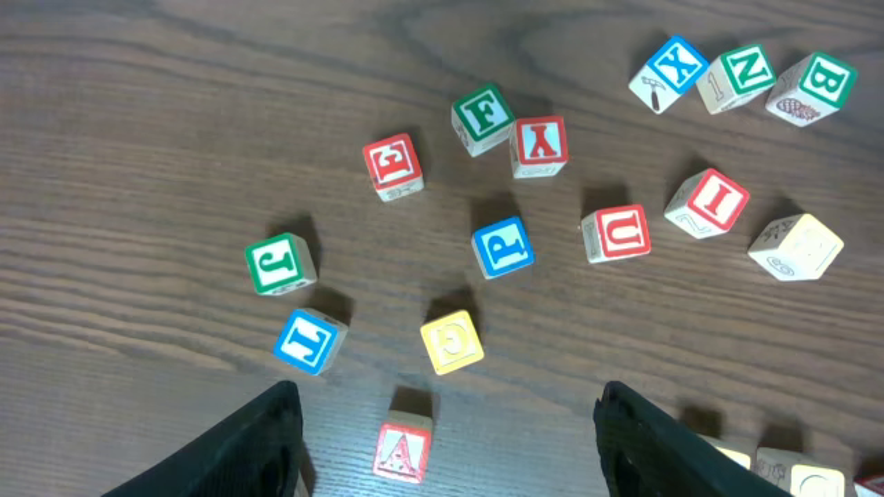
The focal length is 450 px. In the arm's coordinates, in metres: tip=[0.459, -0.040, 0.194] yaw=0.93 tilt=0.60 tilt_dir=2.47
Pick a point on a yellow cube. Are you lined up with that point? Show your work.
Yellow cube: at (449, 336)
Spot straight below the gripper: (437, 348)
Offset right in the image ~ 0.007 m
Offset up in the image ~ 0.007 m
Image right, in the arm's axes = (cos(yaw), sin(yaw)) = (cos(0.93), sin(0.93)) = (0.598, 0.802)
Image up, in the arm's axes = (-sin(yaw), cos(yaw)) = (-0.802, 0.598)
Move = offset right * image right + offset up * image up = 0.007 * (0.598, 0.802) + 0.007 * (-0.802, 0.598) = (-0.001, 0.010) m
Goal = tip + move = (0.459, -0.040) + (-0.001, 0.010) = (0.458, -0.030) m
Length of the move = sqrt((-0.001)**2 + 0.010**2) = 0.010 m
Lined up (within 0.02 m)? 0.010 < 0.02, so yes
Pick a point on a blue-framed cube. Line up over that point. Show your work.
Blue-framed cube: at (502, 243)
Spot straight below the gripper: (437, 348)
Offset right in the image ~ 0.038 m
Offset up in the image ~ 0.062 m
Image right, in the arm's axes = (cos(yaw), sin(yaw)) = (cos(0.93), sin(0.93)) = (0.598, 0.802)
Image up, in the arm's axes = (-sin(yaw), cos(yaw)) = (-0.802, 0.598)
Move = offset right * image right + offset up * image up = 0.038 * (0.598, 0.802) + 0.062 * (-0.802, 0.598) = (-0.027, 0.068) m
Goal = tip + move = (0.459, -0.040) + (-0.027, 0.068) = (0.432, 0.028) m
Length of the move = sqrt((-0.027)**2 + 0.068**2) = 0.073 m
Lined up already (within 0.02 m)? 0.073 >= 0.02, so no
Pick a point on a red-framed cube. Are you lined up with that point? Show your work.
Red-framed cube: at (391, 158)
Spot straight below the gripper: (437, 348)
Offset right in the image ~ -0.030 m
Offset up in the image ~ 0.114 m
Image right, in the arm's axes = (cos(yaw), sin(yaw)) = (cos(0.93), sin(0.93)) = (0.598, 0.802)
Image up, in the arm's axes = (-sin(yaw), cos(yaw)) = (-0.802, 0.598)
Move = offset right * image right + offset up * image up = -0.030 * (0.598, 0.802) + 0.114 * (-0.802, 0.598) = (-0.109, 0.044) m
Goal = tip + move = (0.459, -0.040) + (-0.109, 0.044) = (0.350, 0.004) m
Length of the move = sqrt((-0.109)**2 + 0.044**2) = 0.118 m
Lined up (within 0.02 m)? 0.118 >= 0.02, so no
